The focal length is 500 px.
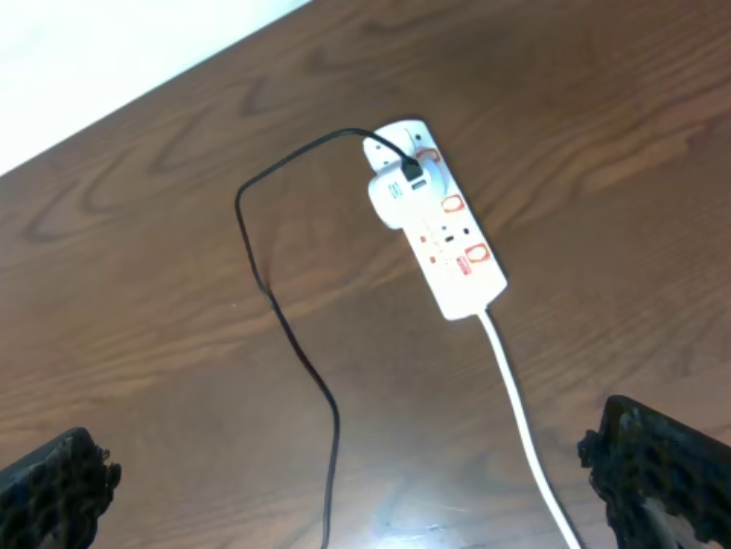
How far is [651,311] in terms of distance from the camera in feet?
1.499

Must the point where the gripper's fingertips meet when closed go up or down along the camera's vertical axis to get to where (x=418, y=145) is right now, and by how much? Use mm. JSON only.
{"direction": "up", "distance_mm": 163}

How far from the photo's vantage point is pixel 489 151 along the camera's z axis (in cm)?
51.2

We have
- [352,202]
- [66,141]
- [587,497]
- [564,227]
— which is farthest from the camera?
[66,141]

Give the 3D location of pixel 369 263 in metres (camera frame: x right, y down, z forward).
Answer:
(0.003, -0.012, 0.516)

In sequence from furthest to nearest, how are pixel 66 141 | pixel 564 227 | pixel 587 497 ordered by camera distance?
pixel 66 141
pixel 564 227
pixel 587 497

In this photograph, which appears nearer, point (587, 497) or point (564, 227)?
point (587, 497)

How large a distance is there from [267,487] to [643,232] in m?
0.436

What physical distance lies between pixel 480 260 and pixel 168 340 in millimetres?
350

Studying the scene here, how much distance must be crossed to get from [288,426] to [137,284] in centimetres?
24.7

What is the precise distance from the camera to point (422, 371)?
0.486 meters

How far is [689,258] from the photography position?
459 mm

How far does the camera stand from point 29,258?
60.4 cm

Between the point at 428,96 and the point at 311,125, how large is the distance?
13.3cm

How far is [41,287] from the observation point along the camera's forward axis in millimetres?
593

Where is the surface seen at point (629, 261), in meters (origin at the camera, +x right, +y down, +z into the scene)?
(0.241, -0.012, 0.468)

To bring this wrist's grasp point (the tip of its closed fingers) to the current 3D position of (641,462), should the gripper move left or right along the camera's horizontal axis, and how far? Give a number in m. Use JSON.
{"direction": "right", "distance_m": 0.052}

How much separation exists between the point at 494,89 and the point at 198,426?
474 millimetres

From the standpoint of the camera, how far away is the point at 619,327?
18.09 inches

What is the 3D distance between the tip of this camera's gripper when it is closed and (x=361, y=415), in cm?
40.8

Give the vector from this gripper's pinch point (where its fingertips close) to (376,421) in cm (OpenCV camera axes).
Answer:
(1.7, 10.9, 39.1)

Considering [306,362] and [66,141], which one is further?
[66,141]

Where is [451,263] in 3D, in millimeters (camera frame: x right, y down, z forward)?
(79, -11, 470)

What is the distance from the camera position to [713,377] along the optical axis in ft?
1.438

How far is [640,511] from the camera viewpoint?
0.282 feet

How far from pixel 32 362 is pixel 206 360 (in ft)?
0.780
